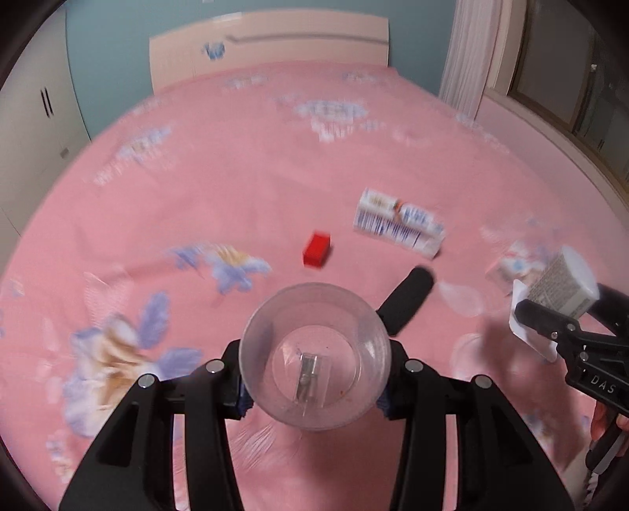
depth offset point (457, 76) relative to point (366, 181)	813mm
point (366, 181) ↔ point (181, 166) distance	381mm
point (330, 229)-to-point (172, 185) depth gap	62mm
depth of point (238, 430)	168mm
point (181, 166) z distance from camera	425mm
